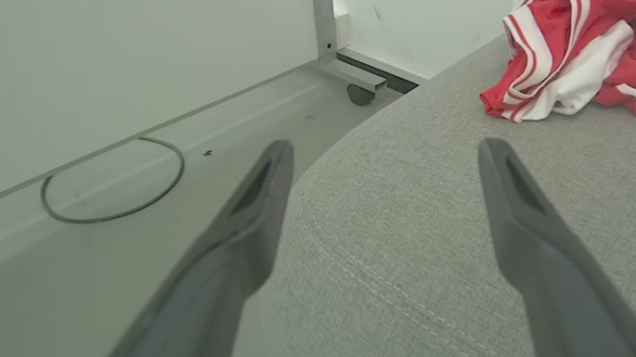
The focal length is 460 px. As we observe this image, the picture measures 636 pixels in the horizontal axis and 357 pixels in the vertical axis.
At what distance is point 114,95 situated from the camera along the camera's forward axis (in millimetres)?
816

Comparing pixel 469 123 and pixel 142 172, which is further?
pixel 142 172

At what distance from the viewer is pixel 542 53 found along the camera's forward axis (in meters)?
0.326

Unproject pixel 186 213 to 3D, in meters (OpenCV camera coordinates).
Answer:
(-0.228, 0.061, 0.837)

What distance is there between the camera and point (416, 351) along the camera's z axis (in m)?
0.252

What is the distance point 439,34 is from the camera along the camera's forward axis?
2.993ft

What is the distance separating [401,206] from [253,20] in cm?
72.0

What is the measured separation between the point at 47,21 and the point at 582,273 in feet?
2.678

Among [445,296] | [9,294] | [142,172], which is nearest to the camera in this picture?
[445,296]

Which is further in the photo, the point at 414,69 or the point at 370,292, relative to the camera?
the point at 414,69

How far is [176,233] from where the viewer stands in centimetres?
80.1

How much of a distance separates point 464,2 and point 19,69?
0.765 m

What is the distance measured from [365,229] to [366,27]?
0.853 m

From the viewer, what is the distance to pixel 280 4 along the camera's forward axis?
93.7 cm

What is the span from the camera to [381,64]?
1.048 meters

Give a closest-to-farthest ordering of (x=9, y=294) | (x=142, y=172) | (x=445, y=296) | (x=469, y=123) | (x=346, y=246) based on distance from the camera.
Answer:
(x=445, y=296) < (x=346, y=246) < (x=469, y=123) < (x=9, y=294) < (x=142, y=172)

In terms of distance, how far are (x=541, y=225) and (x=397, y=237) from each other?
8.47 inches

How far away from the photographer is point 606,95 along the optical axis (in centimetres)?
32.3

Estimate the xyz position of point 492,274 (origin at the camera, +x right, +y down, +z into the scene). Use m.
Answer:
(0.102, 0.057, 0.254)

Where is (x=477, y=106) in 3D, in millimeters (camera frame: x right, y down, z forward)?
(139, -62, 370)

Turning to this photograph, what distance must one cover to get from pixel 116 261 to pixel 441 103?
1.965ft

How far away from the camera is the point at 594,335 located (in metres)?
0.063

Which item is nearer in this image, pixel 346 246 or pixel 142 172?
pixel 346 246
